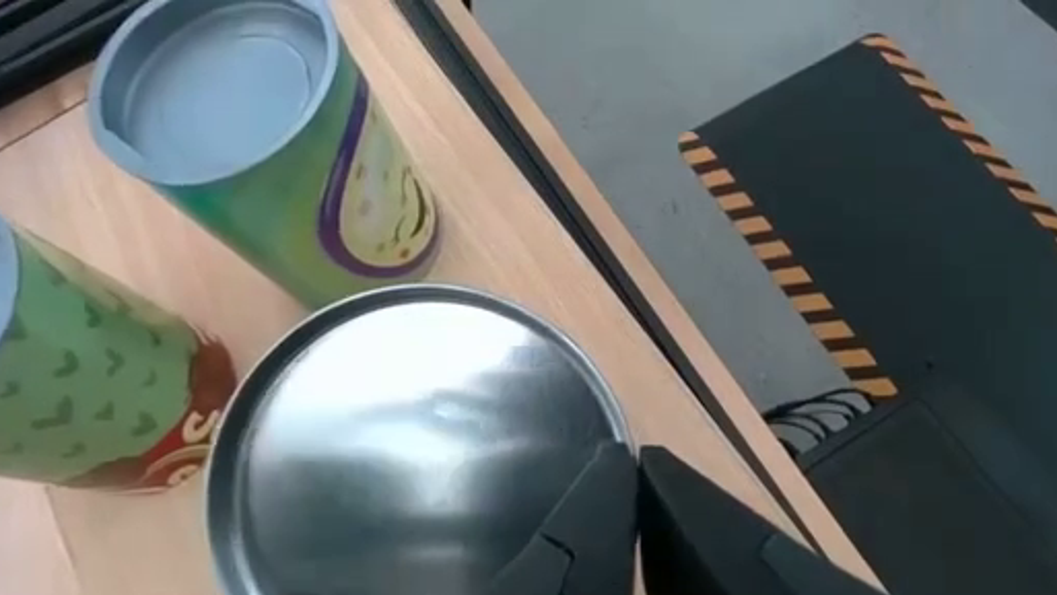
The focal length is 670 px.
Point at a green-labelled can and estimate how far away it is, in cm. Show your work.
Location: (237, 120)
Edge pixels: (172, 201), (369, 92)
Size in pixels = √((369 − 172)² + (201 − 92)²) = 225 px
True size ≈ 5.4 cm
Depth = focal length × true size ÷ size in pixels = 670 × 5.4 ÷ 225 = 16.1 cm
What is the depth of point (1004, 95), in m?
1.329
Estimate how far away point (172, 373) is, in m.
0.196
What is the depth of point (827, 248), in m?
1.255
